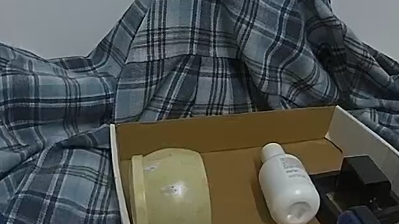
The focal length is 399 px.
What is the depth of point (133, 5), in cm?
42.1
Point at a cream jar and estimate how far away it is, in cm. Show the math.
Location: (173, 207)
Endpoints: (131, 206), (210, 198)
Size in pixels = √((210 − 131)² + (206 − 198)²) = 79 px
Actual size ≈ 4.7 cm
Distance = focal length × actual size / size in pixels = 399 × 4.7 / 79 = 23.7 cm
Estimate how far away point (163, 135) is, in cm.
37.3
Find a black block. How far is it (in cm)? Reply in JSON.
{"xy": [361, 187], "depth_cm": 28.1}
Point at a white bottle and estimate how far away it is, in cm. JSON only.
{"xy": [287, 194], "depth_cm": 28.0}
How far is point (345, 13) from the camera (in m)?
0.551
